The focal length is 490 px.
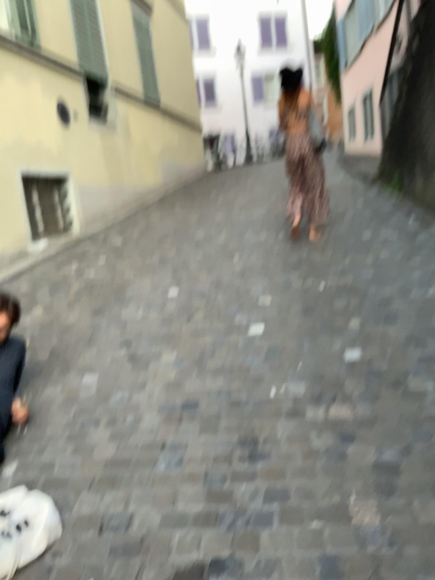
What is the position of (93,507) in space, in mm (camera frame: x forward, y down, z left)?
(1764, 807, 446)

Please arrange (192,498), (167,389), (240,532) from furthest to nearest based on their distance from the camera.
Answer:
(167,389)
(192,498)
(240,532)

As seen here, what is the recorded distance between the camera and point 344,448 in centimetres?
198

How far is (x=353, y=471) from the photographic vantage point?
1.87 meters

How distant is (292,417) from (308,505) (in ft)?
1.66

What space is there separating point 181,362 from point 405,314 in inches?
55.3

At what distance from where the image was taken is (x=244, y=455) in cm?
197

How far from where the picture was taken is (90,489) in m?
1.87

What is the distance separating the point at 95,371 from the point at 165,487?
3.56 ft

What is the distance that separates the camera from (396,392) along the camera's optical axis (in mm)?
2322

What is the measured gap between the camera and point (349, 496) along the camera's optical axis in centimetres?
175

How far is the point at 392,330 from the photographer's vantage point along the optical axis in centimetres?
285

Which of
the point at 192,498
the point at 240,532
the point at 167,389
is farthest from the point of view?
the point at 167,389

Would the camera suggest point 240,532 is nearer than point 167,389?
Yes

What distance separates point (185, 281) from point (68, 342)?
39.3 inches

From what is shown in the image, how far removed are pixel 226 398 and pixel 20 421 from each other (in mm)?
935

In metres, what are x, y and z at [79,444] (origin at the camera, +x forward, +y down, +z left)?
(2.16, 0.71, 0.61)

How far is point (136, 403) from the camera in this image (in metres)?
2.43

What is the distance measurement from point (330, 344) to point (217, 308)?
917mm

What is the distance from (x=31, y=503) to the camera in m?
1.72

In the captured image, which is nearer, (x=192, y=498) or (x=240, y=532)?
(x=240, y=532)

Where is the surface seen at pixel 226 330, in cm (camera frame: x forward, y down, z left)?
(306, 29, -6)
